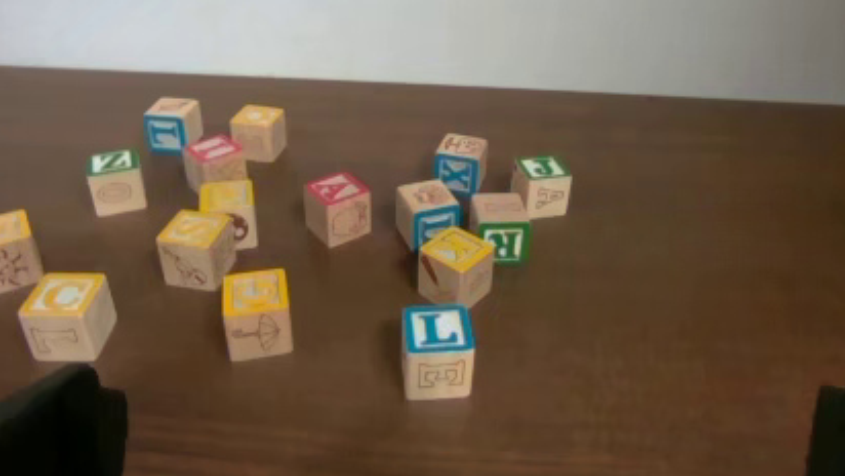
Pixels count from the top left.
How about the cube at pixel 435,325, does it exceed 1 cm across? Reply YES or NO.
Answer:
YES
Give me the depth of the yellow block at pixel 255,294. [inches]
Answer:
12.7 in
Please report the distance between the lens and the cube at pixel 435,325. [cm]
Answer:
31.0 cm
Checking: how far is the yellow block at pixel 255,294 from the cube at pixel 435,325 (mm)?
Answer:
90 mm
